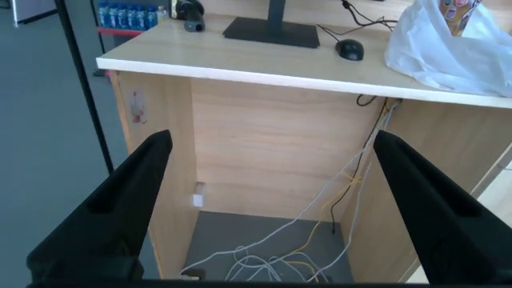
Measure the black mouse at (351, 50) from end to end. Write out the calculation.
Physical size ≈ 5.6 cm
Edge pixels: (336, 50), (363, 50)
Apparent size = 363 - 336 = 27 px
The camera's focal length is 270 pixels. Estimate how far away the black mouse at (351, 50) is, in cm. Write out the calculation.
Distance from the camera = focal length · physical size / apparent size = 270 · 5.6 / 27 = 56.0 cm
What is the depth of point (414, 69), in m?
0.489
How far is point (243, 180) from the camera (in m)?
1.222
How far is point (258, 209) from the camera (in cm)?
134.2
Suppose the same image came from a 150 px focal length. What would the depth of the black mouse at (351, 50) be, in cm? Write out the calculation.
Distance from the camera = focal length · physical size / apparent size = 150 · 5.6 / 27 = 31.1 cm
